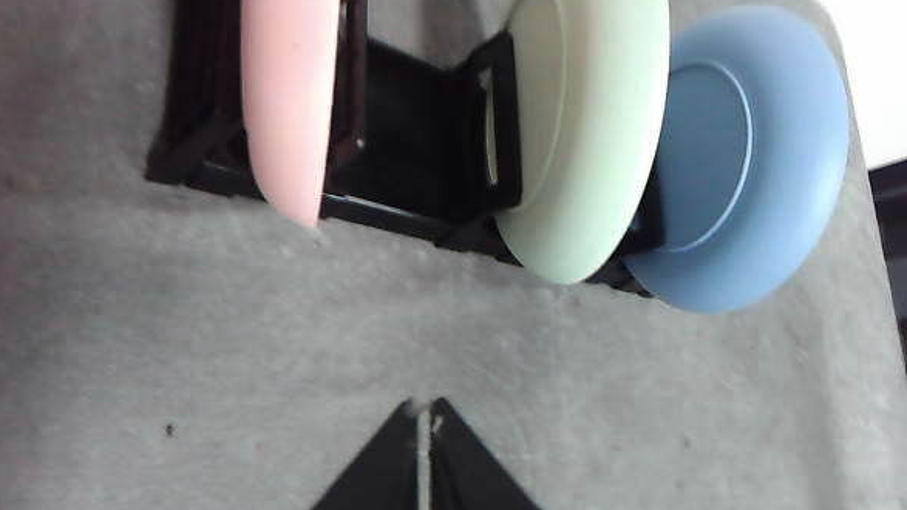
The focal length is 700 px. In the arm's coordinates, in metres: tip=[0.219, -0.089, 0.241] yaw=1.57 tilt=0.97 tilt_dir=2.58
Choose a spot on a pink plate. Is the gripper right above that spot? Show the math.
Pink plate: at (291, 37)
Going straight down, the gripper lands at: (91, 506)
Offset right in the picture ≈ -0.004 m
Offset up in the picture ≈ 0.125 m
Picture right, in the arm's axes = (cos(yaw), sin(yaw)) = (cos(1.57), sin(1.57)) = (0.001, 1.000)
Picture up, in the arm's axes = (-sin(yaw), cos(yaw)) = (-1.000, 0.001)
Move = offset right × picture right + offset up × picture up = -0.004 × (0.001, 1.000) + 0.125 × (-1.000, 0.001) = (-0.125, -0.004) m
Target = tip + move = (0.219, -0.089) + (-0.125, -0.004) = (0.094, -0.093) m
Distance to move = √((-0.125)² + (-0.004)²) = 0.125 m
Lined up (within 0.02 m)? 0.125 ≥ 0.02, so no
